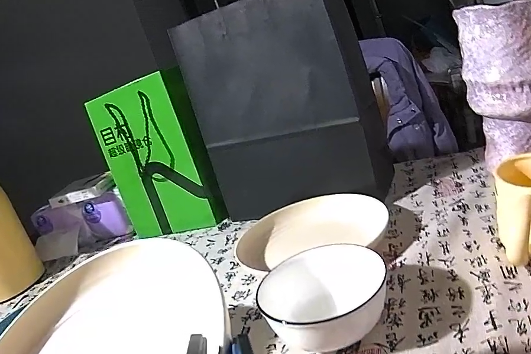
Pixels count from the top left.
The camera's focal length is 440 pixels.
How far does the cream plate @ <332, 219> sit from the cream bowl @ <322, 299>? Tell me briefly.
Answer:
About 20 centimetres, straight-line.
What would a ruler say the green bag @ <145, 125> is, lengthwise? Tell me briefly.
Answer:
Looks like 27 centimetres.
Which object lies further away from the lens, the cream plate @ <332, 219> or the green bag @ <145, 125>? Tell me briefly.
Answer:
The green bag, I'd say.
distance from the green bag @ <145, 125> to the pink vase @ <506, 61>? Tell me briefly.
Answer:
Just about 55 centimetres.
